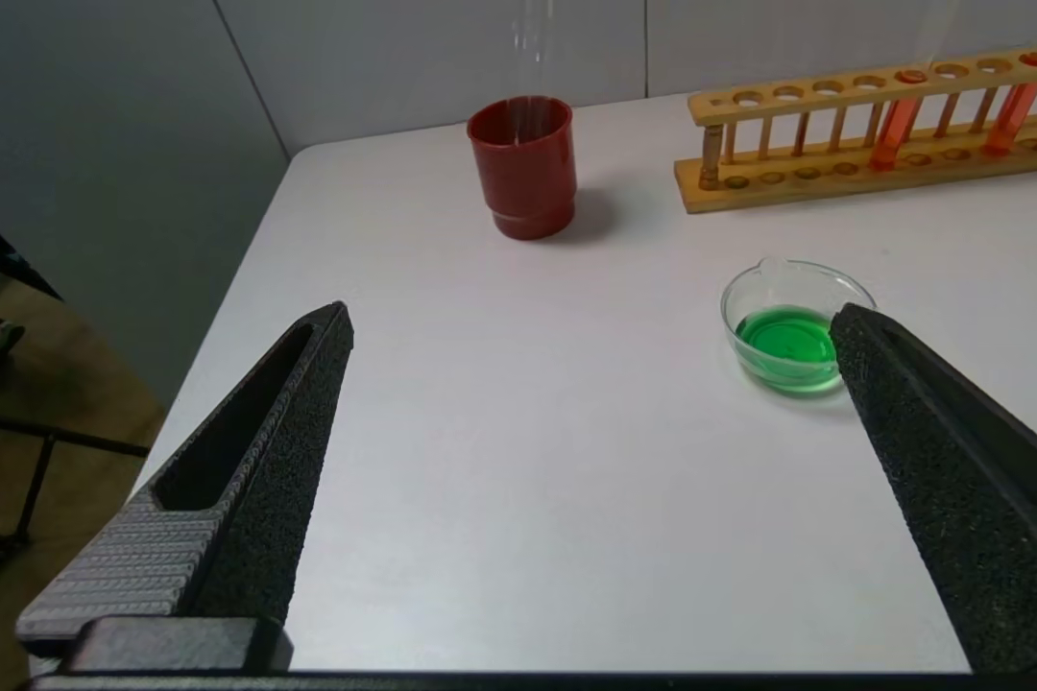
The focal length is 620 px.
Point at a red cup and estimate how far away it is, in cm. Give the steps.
Position in the image: (523, 163)
Endpoints: (518, 96), (527, 240)
Apparent size = sqrt((527 - 518)^2 + (240 - 96)^2) = 144 px
True size ≈ 11.7 cm
Distance = focal length * true size / apparent size = 620 * 11.7 / 144 = 50.4 cm
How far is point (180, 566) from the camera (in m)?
0.07
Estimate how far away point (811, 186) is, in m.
0.49
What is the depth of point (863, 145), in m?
0.52
